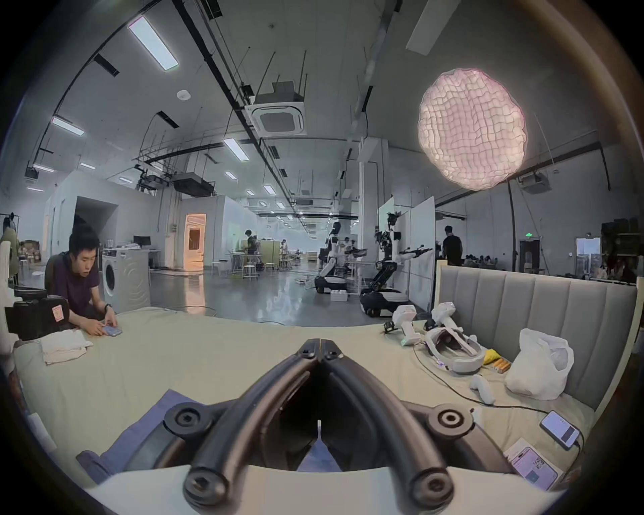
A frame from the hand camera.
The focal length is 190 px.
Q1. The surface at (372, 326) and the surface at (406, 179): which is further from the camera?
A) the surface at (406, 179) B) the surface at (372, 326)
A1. A

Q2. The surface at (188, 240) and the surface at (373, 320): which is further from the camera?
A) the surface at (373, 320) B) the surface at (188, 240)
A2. B

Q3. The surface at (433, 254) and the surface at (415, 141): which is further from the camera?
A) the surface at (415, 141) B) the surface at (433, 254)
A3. A

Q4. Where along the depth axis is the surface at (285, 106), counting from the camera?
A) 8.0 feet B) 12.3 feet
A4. A

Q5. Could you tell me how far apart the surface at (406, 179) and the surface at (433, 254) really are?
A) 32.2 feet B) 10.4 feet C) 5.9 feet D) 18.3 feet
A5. D

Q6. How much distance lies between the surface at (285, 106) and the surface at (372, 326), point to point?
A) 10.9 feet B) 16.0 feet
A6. A

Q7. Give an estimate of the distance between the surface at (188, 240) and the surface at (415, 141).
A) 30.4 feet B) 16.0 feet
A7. A

